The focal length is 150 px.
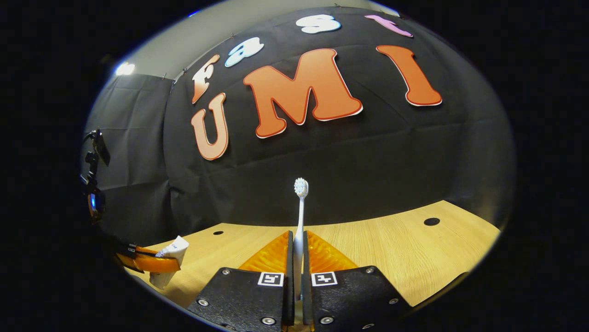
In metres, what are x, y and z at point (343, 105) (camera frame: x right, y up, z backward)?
(0.139, 0.213, -0.369)

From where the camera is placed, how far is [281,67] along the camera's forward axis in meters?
0.391

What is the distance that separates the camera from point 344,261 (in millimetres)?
82

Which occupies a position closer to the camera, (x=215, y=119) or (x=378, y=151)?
(x=378, y=151)

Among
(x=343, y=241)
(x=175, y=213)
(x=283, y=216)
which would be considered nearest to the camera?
(x=343, y=241)

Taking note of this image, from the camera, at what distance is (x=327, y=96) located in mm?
376

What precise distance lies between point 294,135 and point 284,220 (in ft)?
1.189

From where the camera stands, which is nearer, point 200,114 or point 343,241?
point 343,241

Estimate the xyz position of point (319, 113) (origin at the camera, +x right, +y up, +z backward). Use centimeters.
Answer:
(7.1, 19.3, -40.1)

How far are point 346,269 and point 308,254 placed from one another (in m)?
0.039

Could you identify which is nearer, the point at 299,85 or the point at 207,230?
the point at 299,85

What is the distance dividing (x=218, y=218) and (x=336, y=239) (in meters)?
0.654

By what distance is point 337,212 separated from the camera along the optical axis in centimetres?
46.9

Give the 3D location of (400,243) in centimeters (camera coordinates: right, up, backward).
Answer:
(24.7, -19.3, -23.8)

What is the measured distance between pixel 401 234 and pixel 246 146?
598 mm

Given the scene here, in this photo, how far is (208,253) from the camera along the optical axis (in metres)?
0.347

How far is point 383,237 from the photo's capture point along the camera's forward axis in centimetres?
29.7

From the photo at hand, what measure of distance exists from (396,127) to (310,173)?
318 mm

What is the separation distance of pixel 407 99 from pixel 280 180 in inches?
20.88

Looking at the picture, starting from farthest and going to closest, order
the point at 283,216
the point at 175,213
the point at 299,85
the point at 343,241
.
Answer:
the point at 175,213 → the point at 283,216 → the point at 299,85 → the point at 343,241

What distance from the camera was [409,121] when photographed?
312 mm

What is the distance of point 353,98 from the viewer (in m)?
0.353

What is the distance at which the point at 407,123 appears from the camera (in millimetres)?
318
